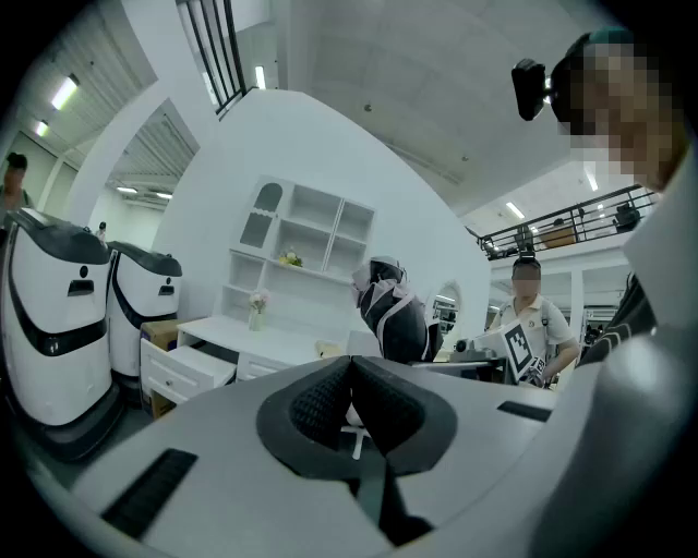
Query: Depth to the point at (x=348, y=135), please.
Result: ~5.5 feet
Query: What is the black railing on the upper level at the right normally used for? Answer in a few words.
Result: keeping people from falling
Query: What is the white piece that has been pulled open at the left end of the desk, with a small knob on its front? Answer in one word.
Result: drawer
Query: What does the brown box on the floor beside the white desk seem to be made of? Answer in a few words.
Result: cardboard
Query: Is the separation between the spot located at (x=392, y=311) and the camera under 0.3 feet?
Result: No
